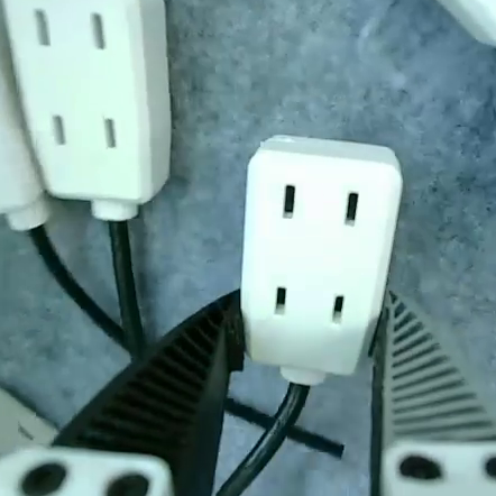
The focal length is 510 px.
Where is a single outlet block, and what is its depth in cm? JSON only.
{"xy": [320, 254], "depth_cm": 10.9}
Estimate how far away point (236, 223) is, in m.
0.14
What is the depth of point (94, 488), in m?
0.07
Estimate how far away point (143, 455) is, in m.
0.08
